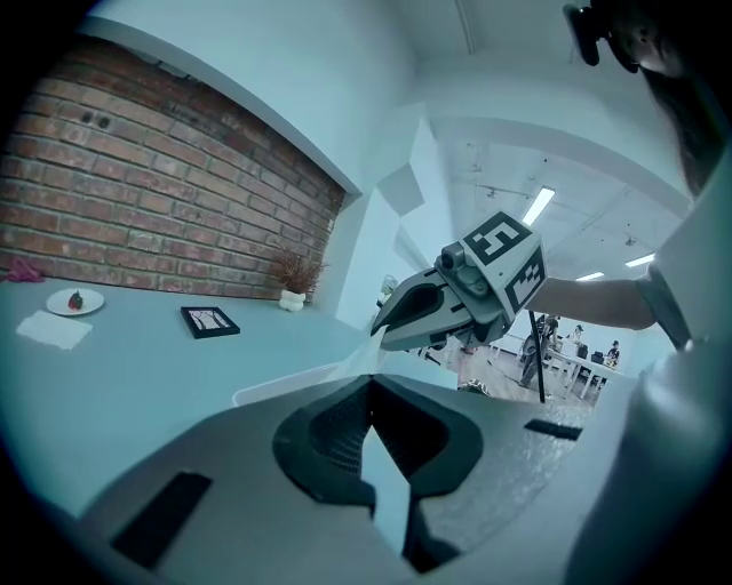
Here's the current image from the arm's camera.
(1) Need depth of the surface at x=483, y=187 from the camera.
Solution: 236.4 centimetres
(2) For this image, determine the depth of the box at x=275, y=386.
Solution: 18.6 centimetres
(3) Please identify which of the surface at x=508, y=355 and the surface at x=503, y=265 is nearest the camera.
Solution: The surface at x=503, y=265
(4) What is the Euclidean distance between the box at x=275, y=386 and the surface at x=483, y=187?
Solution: 355.5 centimetres
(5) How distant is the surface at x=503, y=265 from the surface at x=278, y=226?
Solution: 79.7 centimetres
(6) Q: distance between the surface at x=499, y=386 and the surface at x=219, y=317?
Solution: 397.7 centimetres
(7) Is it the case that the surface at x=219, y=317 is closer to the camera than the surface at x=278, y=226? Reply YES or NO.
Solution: YES
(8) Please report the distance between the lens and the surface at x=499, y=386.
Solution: 252.2 centimetres
